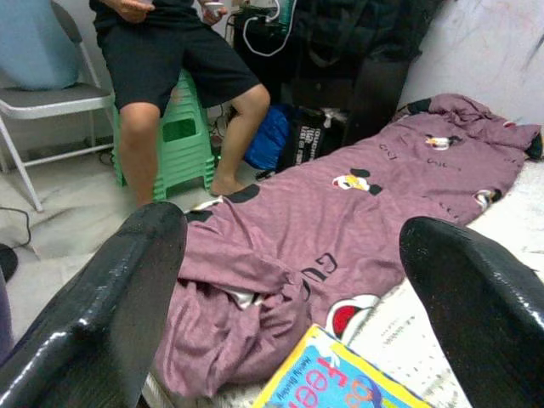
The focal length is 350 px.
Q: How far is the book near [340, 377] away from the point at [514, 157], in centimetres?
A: approx. 99.4cm
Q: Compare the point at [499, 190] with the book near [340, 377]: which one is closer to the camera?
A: the book near [340, 377]
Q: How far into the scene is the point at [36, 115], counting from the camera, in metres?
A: approx. 1.129m
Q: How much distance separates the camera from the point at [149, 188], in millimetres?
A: approx. 1156mm
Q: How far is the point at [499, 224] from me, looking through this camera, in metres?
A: approx. 0.803m
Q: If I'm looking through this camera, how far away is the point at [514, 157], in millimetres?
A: approx. 1073mm
